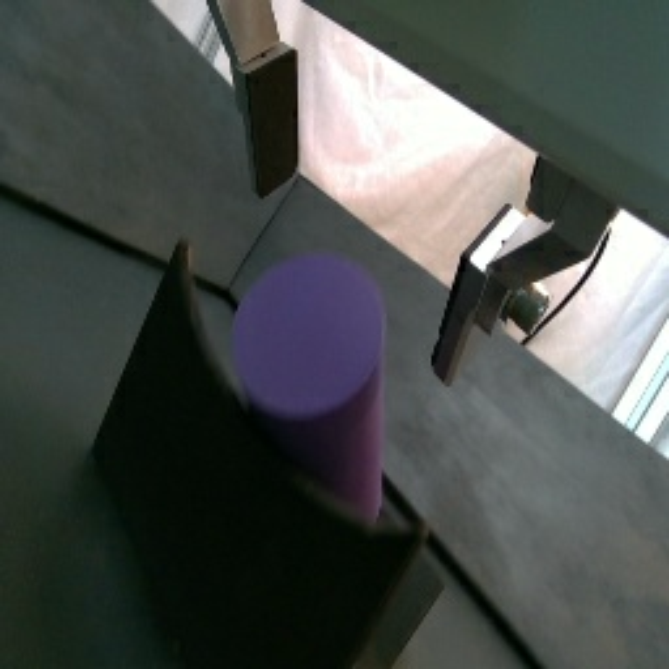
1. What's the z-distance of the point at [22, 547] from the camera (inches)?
4.7 in
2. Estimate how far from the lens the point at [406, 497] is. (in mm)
325 mm
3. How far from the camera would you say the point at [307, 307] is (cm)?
13.4 cm
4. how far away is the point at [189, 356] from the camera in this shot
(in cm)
14.4 cm
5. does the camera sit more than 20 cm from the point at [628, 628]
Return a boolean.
true
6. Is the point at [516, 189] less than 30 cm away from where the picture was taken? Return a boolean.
false
